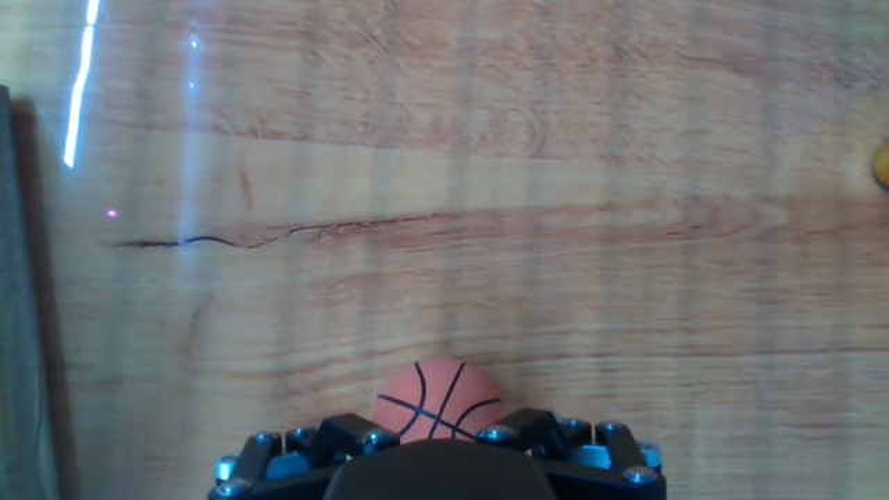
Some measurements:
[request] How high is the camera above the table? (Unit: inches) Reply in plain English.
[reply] It's 12.4 inches up.
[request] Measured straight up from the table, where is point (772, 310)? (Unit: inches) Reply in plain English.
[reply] Its height is 0.0 inches.
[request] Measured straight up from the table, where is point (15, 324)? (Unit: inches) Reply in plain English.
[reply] Its height is 0.6 inches.
